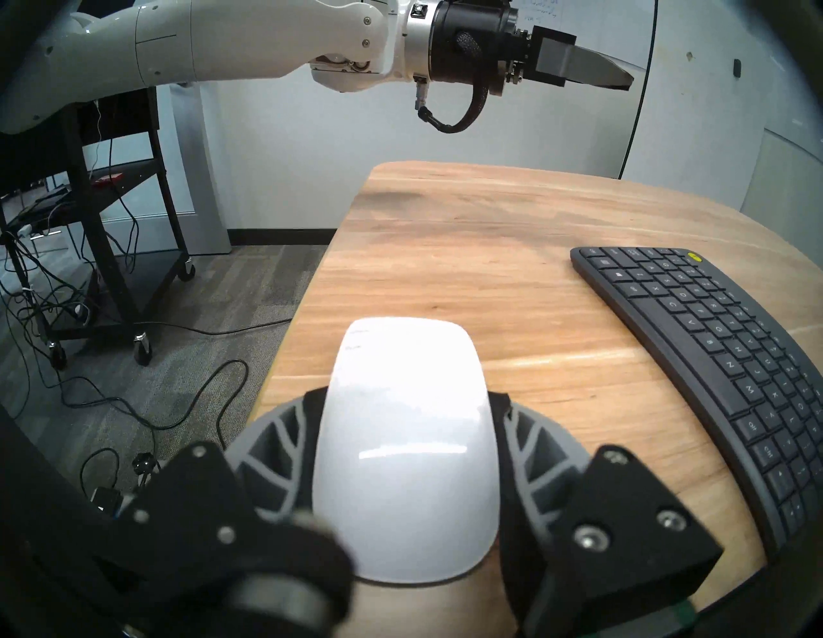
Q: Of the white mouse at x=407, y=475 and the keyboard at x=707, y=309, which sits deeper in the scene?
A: The keyboard
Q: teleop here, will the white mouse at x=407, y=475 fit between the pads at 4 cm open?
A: No
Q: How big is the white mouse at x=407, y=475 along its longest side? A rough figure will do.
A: About 9 cm
